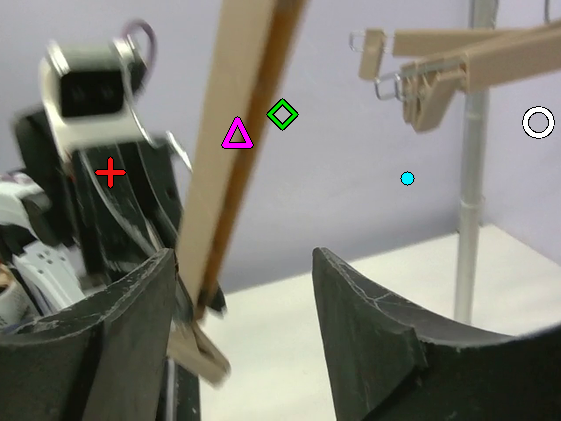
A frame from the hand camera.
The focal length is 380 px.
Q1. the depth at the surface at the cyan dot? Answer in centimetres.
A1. About 89cm from the camera.

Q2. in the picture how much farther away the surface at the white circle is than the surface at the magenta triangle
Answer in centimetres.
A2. That's about 59cm.

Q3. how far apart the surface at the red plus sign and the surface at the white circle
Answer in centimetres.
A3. My estimate is 78cm.

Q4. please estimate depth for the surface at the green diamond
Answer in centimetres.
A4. Close to 77cm.

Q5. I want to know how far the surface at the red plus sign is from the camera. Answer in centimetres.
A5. It's 22cm away.

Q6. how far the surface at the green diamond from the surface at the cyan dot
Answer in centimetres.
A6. approx 33cm

